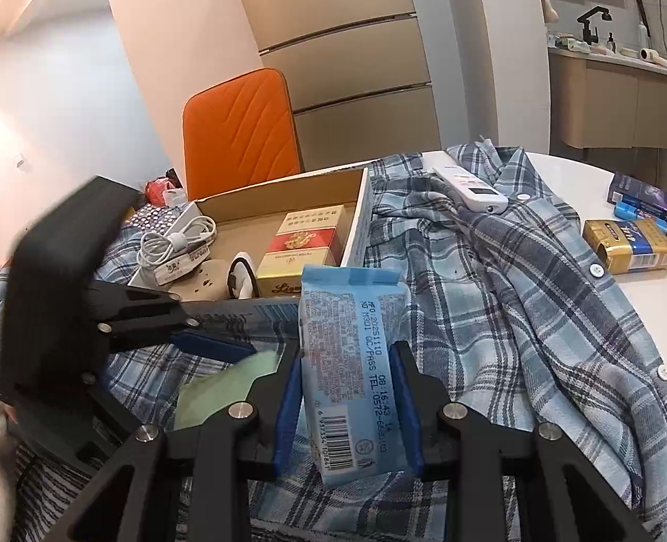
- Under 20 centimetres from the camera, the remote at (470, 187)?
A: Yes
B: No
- B
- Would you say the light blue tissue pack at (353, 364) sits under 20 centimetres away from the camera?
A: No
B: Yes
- B
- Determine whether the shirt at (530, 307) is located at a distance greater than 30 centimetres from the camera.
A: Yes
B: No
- B
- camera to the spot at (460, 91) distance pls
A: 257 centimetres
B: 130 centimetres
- B
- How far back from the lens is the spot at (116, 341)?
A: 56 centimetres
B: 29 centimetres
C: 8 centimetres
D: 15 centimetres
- D
